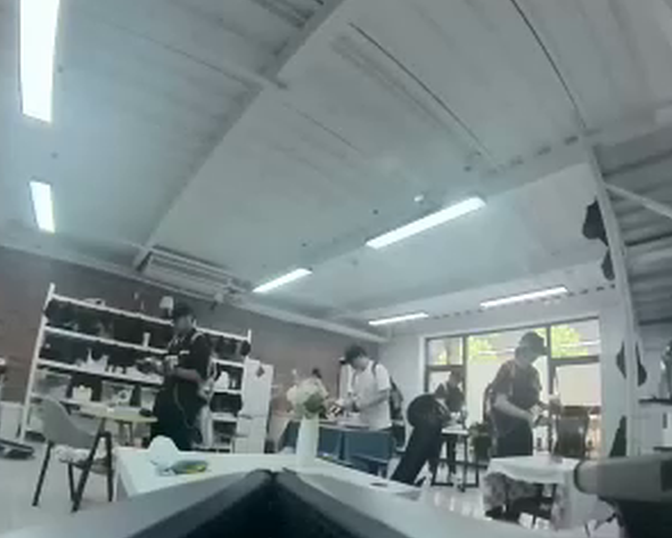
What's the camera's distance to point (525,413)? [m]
2.41
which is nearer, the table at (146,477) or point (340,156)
table at (146,477)
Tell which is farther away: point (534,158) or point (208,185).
point (208,185)
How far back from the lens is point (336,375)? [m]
6.12
